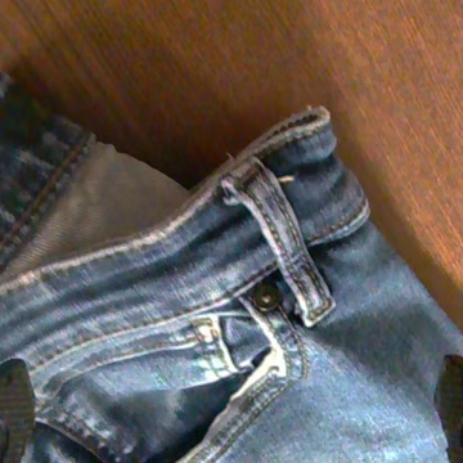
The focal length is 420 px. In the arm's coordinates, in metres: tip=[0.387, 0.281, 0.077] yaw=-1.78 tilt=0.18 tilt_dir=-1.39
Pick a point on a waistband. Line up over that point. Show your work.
Waistband: pixel (210, 211)
Going straight down, the gripper lands at: (213, 291)
Offset right in the picture ~ -0.001 m
Offset up in the picture ~ 0.026 m
Picture right, in the arm's axes = (cos(yaw), sin(yaw)) = (cos(-1.78), sin(-1.78)) = (-0.208, -0.978)
Picture up, in the arm's axes = (-sin(yaw), cos(yaw)) = (0.978, -0.208)
Move = offset right * picture right + offset up * picture up = -0.001 * (-0.208, -0.978) + 0.026 * (0.978, -0.208) = (0.026, -0.004) m
Goal = tip + move = (0.387, 0.281) + (0.026, -0.004) = (0.413, 0.277) m
Length of the move = sqrt(0.026**2 + (-0.004)**2) = 0.026 m
Lined up before the move (within 0.02 m)? 0.026 >= 0.02, so no
